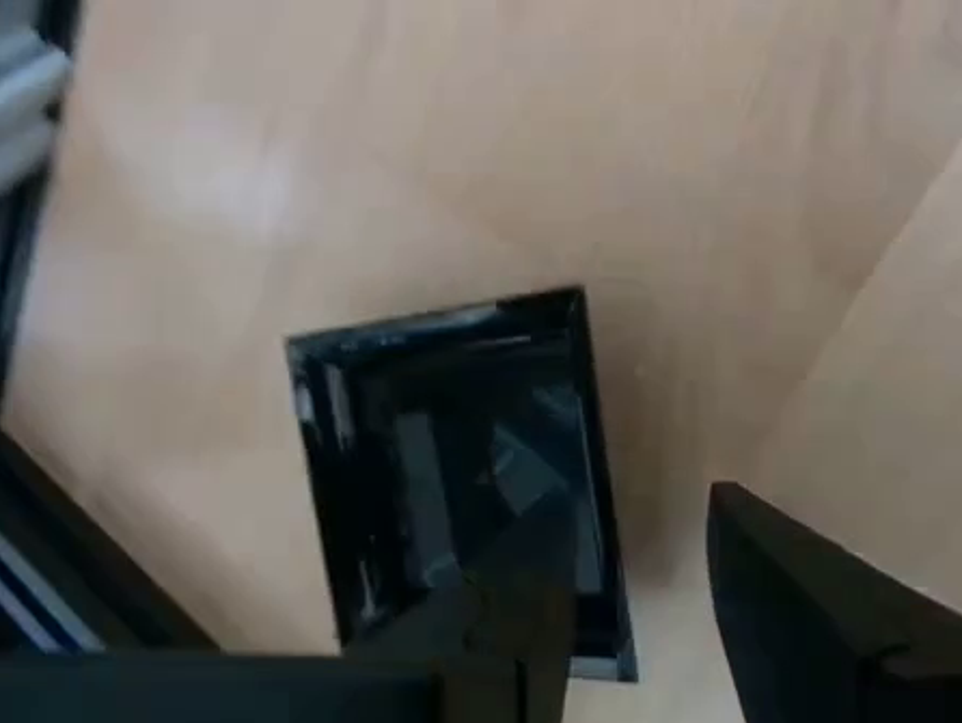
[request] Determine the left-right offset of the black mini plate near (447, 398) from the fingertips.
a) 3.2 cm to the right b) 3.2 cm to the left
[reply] b)
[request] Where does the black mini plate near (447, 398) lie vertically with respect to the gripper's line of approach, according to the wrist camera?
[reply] 1.1 cm up.
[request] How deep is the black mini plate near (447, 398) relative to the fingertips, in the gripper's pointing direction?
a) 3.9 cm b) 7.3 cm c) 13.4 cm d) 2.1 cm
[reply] d)
